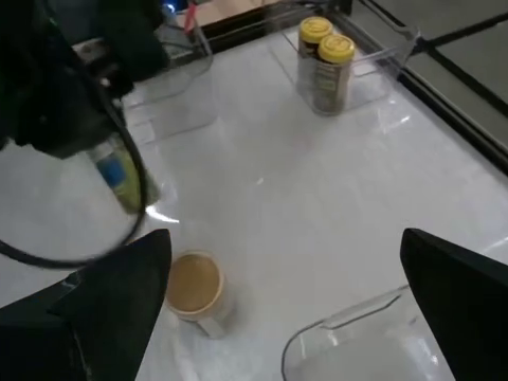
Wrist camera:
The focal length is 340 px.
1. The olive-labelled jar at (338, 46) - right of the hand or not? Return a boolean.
true
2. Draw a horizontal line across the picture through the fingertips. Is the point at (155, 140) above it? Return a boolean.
True.
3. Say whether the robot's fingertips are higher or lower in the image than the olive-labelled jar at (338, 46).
In the image, the robot's fingertips appear lower than the olive-labelled jar at (338, 46).
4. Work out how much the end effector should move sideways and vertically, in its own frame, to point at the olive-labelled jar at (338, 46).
You'd move 0.093 metres to the right and 0.076 metres up.
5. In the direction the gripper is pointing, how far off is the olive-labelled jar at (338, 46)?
Estimated 0.413 metres.
